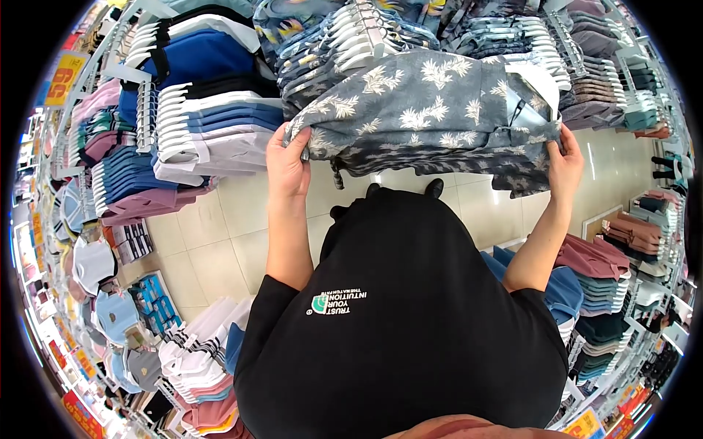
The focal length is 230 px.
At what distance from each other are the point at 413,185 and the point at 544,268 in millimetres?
1339

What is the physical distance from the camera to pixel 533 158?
1.043 ft

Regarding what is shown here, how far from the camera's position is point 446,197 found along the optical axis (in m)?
1.498

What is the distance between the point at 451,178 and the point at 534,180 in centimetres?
115.4

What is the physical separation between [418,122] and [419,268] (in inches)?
8.25

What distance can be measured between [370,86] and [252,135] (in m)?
0.375

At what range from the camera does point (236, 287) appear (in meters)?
1.812

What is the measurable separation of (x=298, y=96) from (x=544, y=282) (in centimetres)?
68.1

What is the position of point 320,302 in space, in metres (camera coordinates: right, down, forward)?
(-0.044, 0.087, 0.254)

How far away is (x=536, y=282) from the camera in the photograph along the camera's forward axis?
327 mm

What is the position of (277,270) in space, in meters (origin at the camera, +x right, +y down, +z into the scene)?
(-0.145, 0.074, 0.381)

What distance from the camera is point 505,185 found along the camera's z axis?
0.513 meters

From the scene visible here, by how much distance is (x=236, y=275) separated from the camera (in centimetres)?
178.2

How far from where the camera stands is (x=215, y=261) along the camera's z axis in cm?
182.9

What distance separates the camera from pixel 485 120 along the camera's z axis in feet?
0.934

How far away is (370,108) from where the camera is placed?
0.915 feet

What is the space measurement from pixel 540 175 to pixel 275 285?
1.917ft

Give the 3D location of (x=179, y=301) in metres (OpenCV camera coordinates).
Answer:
(-1.877, 0.765, 1.728)
